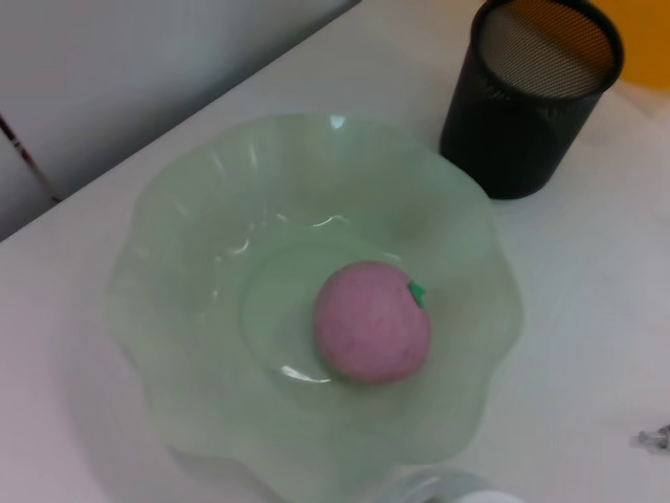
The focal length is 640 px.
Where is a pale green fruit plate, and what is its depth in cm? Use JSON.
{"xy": [243, 227], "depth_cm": 40.0}
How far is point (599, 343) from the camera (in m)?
0.383
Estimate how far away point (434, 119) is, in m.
0.452
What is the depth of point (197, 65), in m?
0.443
